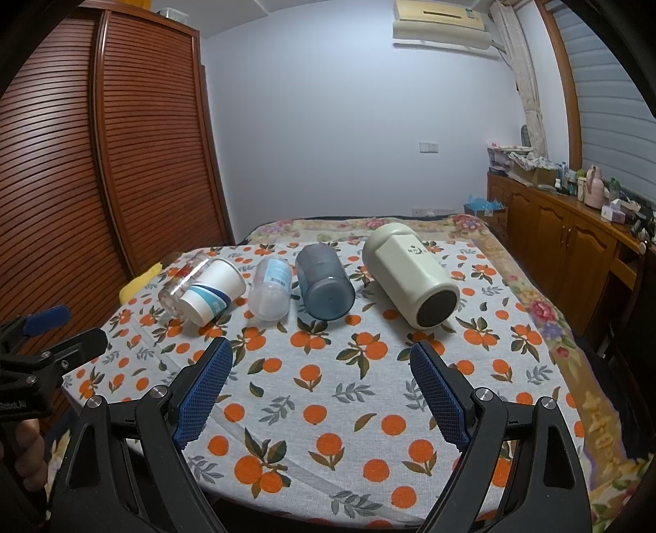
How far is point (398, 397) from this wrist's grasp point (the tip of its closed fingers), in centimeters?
13.0

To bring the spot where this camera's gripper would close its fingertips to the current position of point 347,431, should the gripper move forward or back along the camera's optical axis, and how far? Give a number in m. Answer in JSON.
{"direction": "forward", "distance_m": 0.053}

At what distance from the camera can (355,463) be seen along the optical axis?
0.155 metres

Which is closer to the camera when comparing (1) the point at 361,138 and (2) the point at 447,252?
(2) the point at 447,252

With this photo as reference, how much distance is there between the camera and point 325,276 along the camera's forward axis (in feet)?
0.969

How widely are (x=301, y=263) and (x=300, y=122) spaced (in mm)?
2106

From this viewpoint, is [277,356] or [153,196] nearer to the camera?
[277,356]

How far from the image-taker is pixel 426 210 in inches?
86.27

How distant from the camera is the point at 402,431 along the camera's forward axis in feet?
0.569

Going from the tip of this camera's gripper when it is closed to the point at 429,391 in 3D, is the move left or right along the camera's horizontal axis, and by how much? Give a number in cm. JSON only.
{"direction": "right", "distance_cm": 4.3}

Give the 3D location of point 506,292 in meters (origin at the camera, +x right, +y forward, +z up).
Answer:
(0.281, 0.305, -0.031)

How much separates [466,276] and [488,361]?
0.599 ft

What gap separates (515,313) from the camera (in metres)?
0.266

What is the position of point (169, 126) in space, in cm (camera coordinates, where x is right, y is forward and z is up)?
(-72.7, 89.9, 69.6)

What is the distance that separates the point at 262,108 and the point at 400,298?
2.356 m

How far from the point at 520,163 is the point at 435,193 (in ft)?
3.037

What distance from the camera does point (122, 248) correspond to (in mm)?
721

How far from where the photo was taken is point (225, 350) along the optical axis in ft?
0.345

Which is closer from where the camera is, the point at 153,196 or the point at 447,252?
the point at 447,252

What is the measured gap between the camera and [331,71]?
168.7 centimetres

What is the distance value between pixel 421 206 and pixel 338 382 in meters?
2.281

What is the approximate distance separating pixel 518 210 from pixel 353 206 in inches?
58.12

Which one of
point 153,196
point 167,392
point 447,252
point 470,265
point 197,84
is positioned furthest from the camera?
point 197,84

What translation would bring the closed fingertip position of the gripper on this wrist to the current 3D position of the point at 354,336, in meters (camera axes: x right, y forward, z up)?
(0.038, 0.157, -0.039)

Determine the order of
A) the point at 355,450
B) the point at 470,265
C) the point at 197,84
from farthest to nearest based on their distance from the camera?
the point at 197,84
the point at 470,265
the point at 355,450

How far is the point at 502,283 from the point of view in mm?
328

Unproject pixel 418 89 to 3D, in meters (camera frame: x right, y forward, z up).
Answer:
(0.843, 1.643, 1.577)
